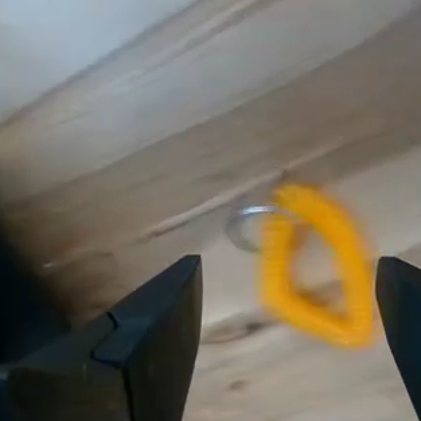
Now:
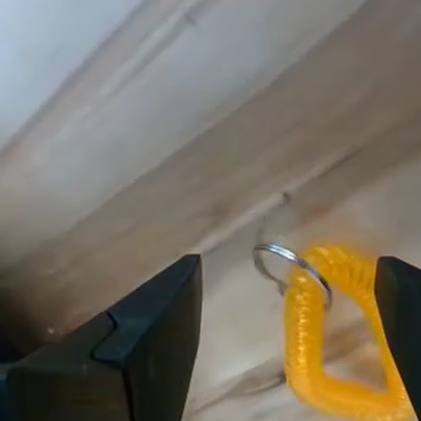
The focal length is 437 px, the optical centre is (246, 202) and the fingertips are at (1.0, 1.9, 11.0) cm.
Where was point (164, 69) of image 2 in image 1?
[207, 54]
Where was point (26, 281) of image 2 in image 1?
[37, 216]
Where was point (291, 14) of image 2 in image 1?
[314, 33]
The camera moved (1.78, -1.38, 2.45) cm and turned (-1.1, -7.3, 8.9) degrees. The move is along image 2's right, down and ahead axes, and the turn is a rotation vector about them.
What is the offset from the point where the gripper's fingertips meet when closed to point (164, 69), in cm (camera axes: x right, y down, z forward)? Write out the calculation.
Same point in image 1: (207, 54)
Lens distortion: small
With the camera's turn undone = (207, 54) rotated by (1.1, 7.3, -8.9) degrees = (239, 49)
Disparity in x = 239 - 164 = 75 px
Pixels from centre = 239 - 246 = -7 px
Depth = (focal length × move right - pixels from centre × move ahead) / disparity = (437 × 1.78 - (-7) × 2.45) / 75 = (777.86 - (-17.15)) / 75 = 795.01 / 75 = 10.6 cm
Right of the camera = (x - centre x) × depth / focal length = (164 - 246) × 10.6 / 437 = -2.0 cm
Down from the camera = (y - centre y) × depth / focal length = (69 - 202) × 10.6 / 437 = -3.2 cm
From the fingertips = (right, down, depth) - fingertips = (-2.0, -3.2, 10.6) - (1.0, 1.9, 11.0) = (-3.0, -5.1, -0.4) cm
Would the fingertips close on that exact spot? no
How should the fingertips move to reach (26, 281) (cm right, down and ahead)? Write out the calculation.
Same point in image 1: (37, 216)
Lens distortion: small
With the camera's turn undone = (37, 216) rotated by (1.1, 7.3, -8.9) degrees = (106, 233)
Disparity in x = 106 - 26 = 80 px
Pixels from centre = 106 - 246 = -140 px
Depth = (focal length × move right - pixels from centre × move ahead) / disparity = (437 × 1.78 - (-140) × 2.45) / 80 = (777.86 - (-343)) / 80 = 1120.86 / 80 = 14.0 cm
Right of the camera = (x - centre x) × depth / focal length = (26 - 246) × 14.0 / 437 = -7.0 cm
Down from the camera = (y - centre y) × depth / focal length = (281 - 202) × 14.0 / 437 = 2.5 cm
From the fingertips = (right, down, depth) - fingertips = (-7.0, 2.5, 14.0) - (1.0, 1.9, 11.0) = (-8.0, 0.6, 3.0) cm
Would the fingertips close on that exact spot? no
